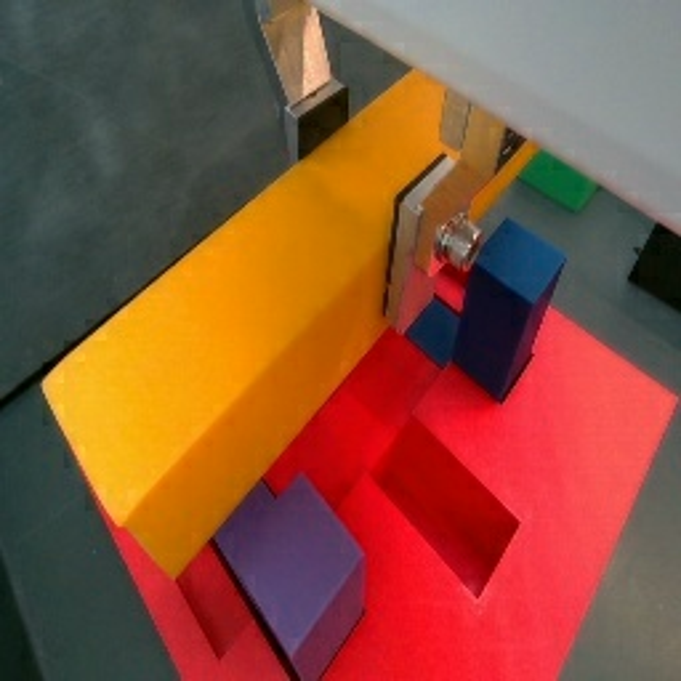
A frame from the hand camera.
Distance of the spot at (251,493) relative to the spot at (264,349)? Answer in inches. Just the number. 2.1
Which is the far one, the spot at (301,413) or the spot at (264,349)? spot at (301,413)
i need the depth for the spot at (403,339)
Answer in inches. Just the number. 9.7
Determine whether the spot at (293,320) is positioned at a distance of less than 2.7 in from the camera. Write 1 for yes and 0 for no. 0
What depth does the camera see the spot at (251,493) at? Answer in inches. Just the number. 5.4
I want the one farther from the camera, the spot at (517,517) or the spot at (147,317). spot at (517,517)
